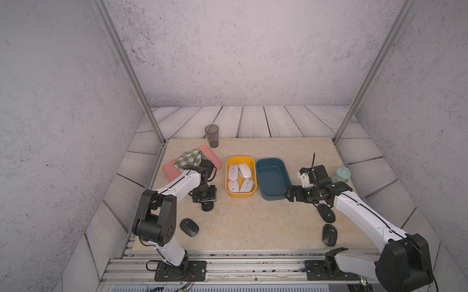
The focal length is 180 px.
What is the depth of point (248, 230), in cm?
85.9
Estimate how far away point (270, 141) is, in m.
1.247
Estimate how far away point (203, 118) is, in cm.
115.0
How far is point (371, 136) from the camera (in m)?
0.955
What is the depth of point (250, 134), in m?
1.247
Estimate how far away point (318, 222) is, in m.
0.879
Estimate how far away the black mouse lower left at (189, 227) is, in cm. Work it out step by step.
Real span ≈ 9.1 cm
Edges: (182, 220), (196, 234)
Span in pixels = √((196 − 182)² + (234 − 220)²) = 20 px
Distance = focal length × real span ÷ span in pixels = 180 × 9.1 ÷ 20 = 81.9 cm
